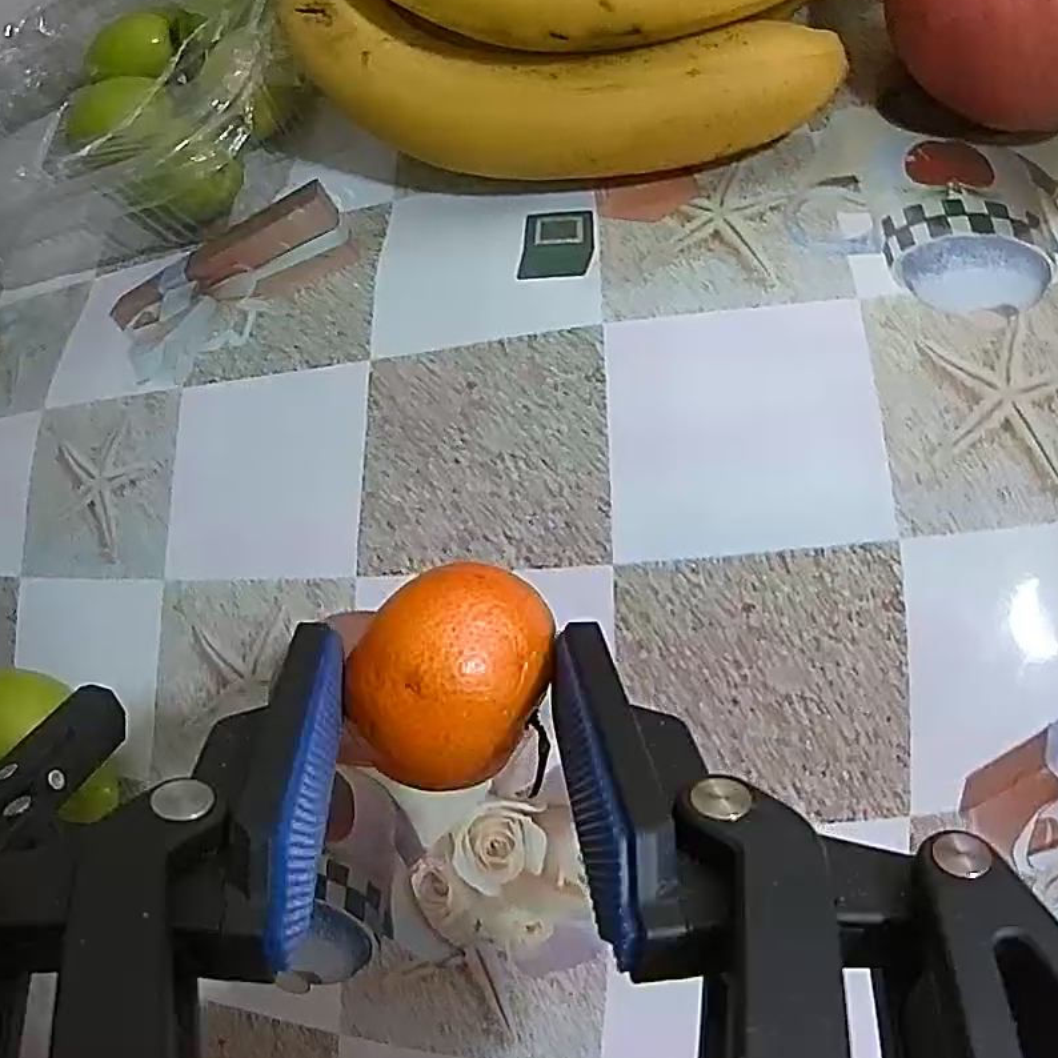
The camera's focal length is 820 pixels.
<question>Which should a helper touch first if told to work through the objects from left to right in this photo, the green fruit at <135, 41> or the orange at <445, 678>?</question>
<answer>the green fruit</answer>
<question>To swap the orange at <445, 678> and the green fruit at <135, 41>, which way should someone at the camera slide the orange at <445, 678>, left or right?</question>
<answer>left</answer>
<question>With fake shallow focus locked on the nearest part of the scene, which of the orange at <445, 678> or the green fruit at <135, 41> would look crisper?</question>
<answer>the orange</answer>
